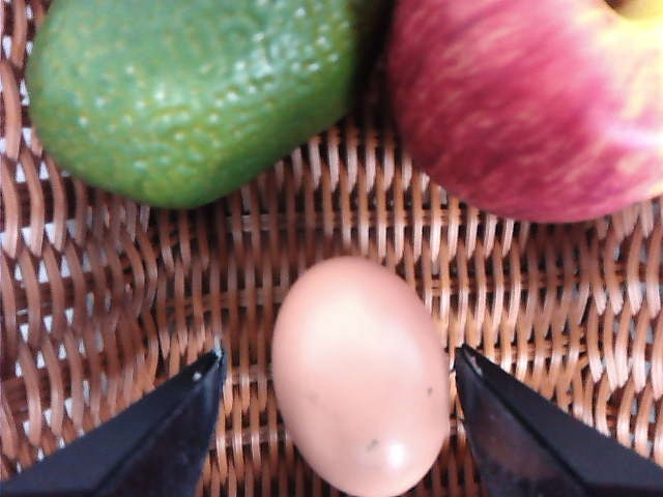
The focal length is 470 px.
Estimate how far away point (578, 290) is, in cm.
14.4
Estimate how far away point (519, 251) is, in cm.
14.3
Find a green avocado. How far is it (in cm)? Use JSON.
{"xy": [198, 87], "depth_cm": 8.5}
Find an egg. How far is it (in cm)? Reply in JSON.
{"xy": [362, 376], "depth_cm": 10.5}
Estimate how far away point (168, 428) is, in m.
0.09
